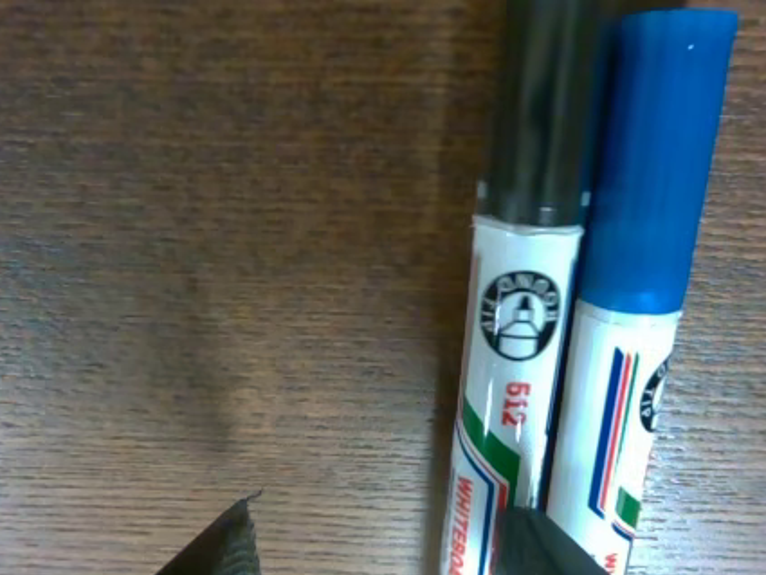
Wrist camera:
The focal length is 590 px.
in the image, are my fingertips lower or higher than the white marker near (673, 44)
lower
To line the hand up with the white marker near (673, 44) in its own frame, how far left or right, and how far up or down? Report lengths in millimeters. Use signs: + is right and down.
35, -73
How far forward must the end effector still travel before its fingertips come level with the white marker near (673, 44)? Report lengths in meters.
0.007
